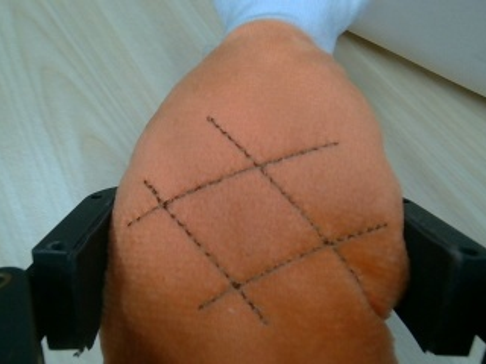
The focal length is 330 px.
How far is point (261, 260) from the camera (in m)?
0.064
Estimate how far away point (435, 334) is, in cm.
6.8
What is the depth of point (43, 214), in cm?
13.5
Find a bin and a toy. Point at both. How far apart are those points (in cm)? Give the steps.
Bin: at (451, 46), depth: about 12.5 cm
Toy: at (261, 228), depth: about 6.5 cm
Offset across the image: about 10.2 cm
Depth offset = 12.5 - 6.5 = 6.0 cm
Distance = sqrt(offset across the image^2 + depth offset^2) = sqrt(10.2^2 + 6.0^2) = 11.8 cm
